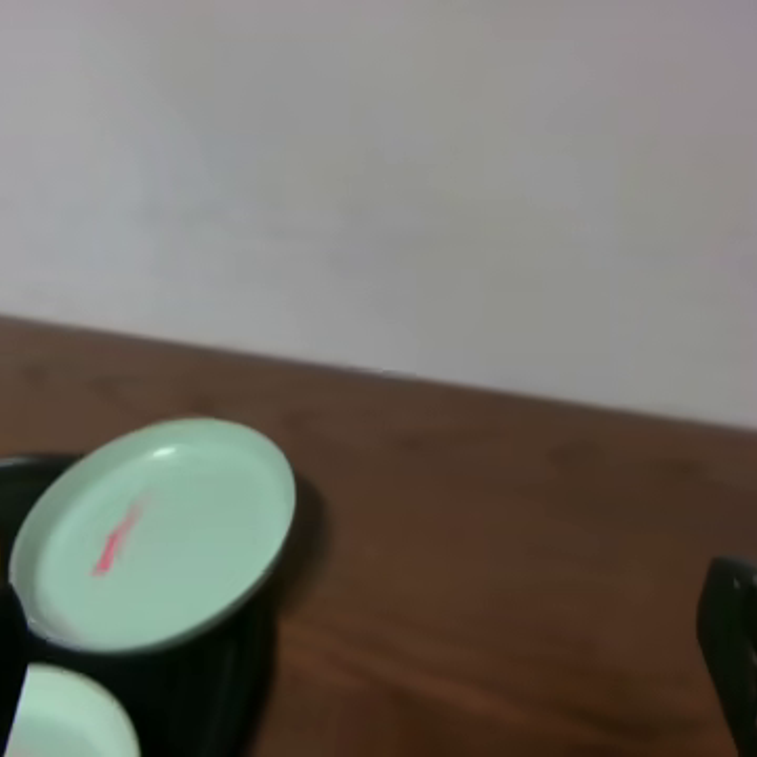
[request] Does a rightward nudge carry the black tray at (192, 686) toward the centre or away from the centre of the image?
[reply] toward the centre
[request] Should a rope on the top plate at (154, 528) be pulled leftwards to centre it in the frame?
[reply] no
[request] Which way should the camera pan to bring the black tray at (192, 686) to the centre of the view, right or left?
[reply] left
